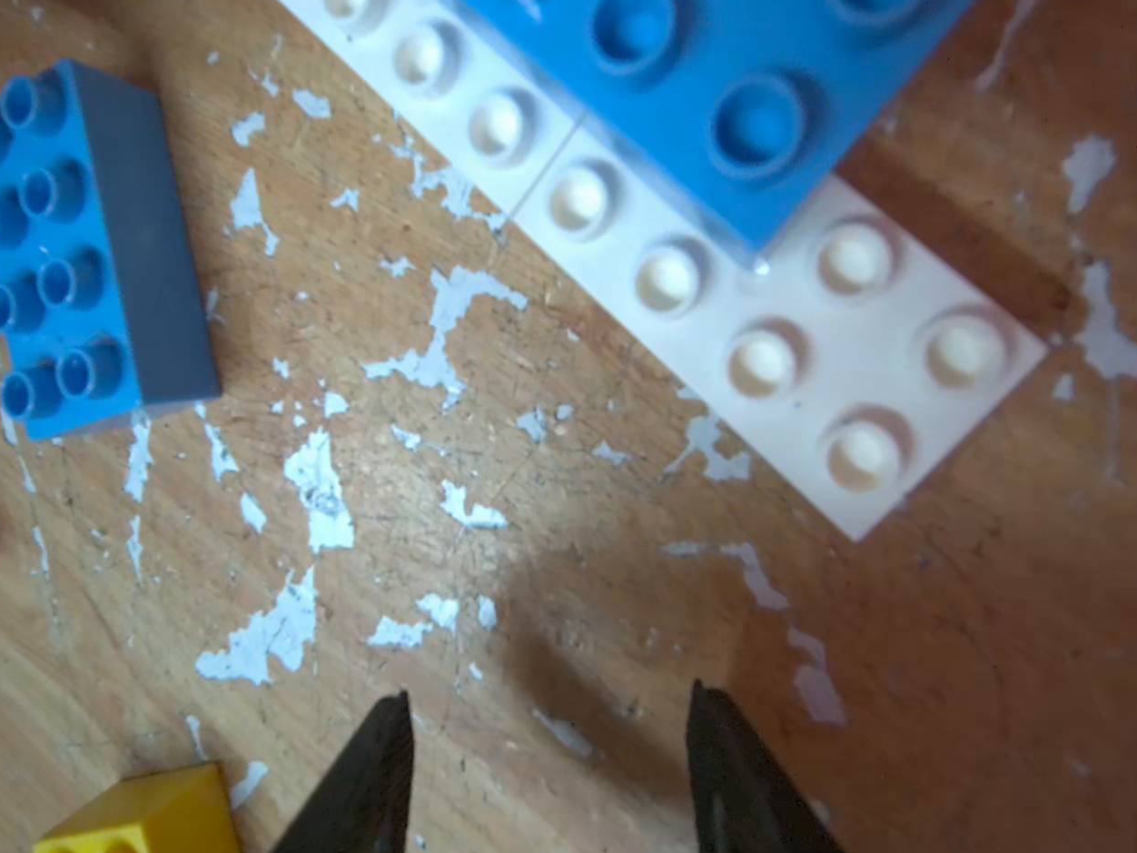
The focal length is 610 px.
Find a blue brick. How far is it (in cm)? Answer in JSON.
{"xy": [74, 220], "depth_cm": 11.9}
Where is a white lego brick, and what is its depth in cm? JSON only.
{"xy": [850, 356], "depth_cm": 8.5}
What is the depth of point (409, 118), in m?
0.099
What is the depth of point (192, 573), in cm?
14.0
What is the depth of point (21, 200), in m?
0.118
